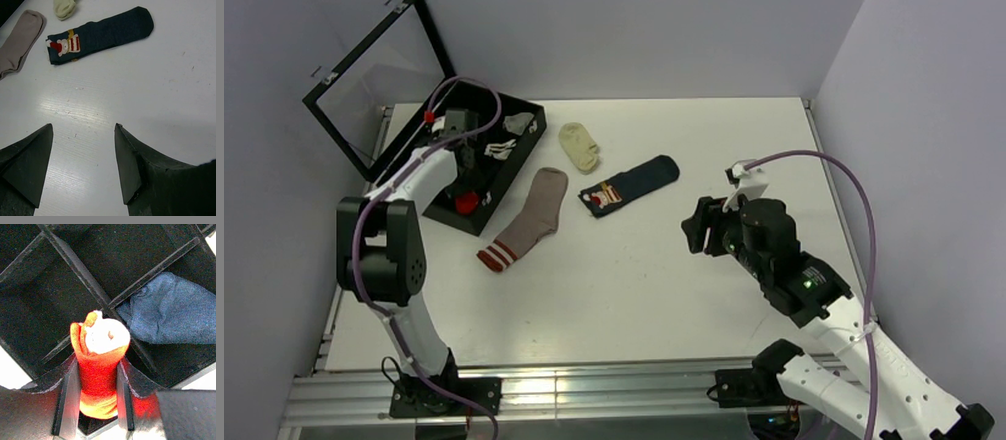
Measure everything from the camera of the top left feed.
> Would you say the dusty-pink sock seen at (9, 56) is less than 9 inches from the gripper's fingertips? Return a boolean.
false
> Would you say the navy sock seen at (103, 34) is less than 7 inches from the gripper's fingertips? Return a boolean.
false
